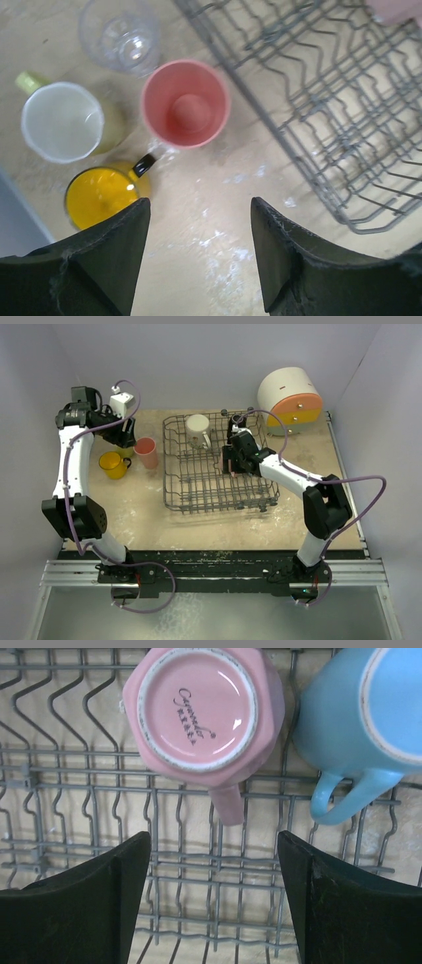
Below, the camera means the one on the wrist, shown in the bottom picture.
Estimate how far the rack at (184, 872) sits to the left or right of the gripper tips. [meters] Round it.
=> 0.03 meters left
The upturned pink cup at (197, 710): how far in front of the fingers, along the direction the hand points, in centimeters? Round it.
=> 1 centimeter
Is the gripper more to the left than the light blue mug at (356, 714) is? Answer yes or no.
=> yes
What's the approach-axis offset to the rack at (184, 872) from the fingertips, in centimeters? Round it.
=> 3 centimeters
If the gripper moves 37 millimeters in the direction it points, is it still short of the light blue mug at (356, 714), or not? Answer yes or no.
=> no
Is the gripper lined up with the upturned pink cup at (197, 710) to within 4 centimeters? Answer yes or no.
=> no
